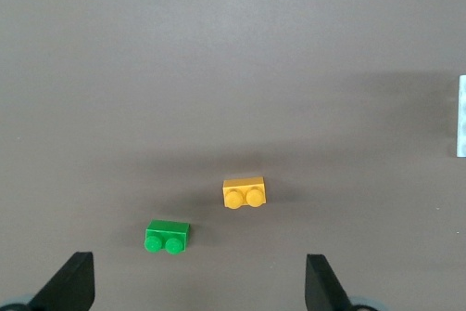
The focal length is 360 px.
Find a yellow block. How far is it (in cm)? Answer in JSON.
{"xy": [241, 191], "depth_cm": 53.5}
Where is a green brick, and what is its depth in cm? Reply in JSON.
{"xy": [169, 235], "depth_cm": 53.2}
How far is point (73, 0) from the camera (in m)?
0.524
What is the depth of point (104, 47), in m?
0.536
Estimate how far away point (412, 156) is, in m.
0.556
